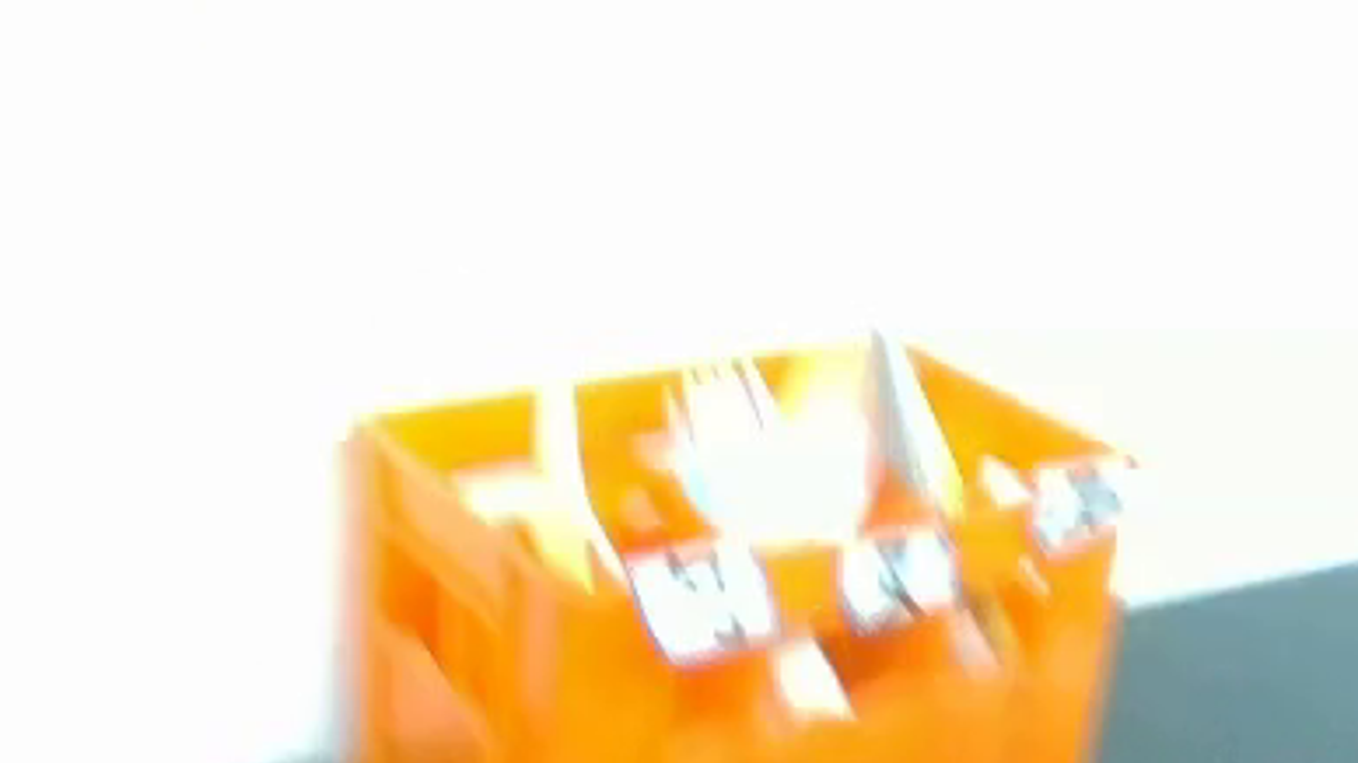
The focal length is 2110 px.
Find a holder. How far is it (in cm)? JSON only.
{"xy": [691, 761], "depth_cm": 57.5}
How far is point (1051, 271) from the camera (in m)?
0.745
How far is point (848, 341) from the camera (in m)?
0.696
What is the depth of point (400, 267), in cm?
62.3
